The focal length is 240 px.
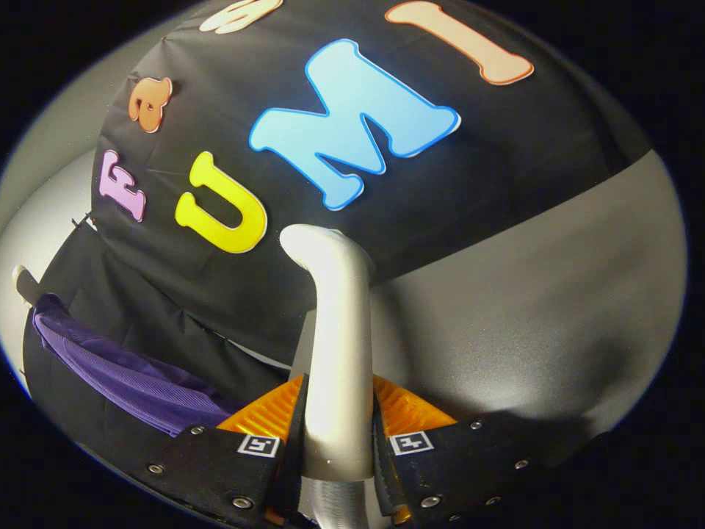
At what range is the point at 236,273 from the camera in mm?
763

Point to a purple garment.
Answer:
[127,375]

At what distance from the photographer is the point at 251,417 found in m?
0.079

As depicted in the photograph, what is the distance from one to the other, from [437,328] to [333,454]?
12.7cm

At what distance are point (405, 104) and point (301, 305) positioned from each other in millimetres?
734

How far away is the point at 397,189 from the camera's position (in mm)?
449

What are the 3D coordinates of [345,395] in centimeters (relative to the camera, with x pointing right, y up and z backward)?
(-0.2, -6.8, -9.4)

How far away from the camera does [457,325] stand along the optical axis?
6.15 inches

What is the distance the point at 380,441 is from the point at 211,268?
2.882 ft

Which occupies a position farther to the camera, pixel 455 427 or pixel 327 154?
pixel 327 154

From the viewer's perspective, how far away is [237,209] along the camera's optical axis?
598mm

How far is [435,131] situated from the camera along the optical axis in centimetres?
33.3

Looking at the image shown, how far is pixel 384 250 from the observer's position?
57.0 cm

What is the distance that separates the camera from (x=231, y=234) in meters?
0.659

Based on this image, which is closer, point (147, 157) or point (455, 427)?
point (455, 427)

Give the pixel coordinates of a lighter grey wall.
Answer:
[47, 162]

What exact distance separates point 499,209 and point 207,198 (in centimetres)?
74.3

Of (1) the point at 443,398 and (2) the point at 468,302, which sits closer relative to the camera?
(1) the point at 443,398

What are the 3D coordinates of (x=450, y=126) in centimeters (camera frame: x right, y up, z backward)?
(17.1, 26.9, -31.9)
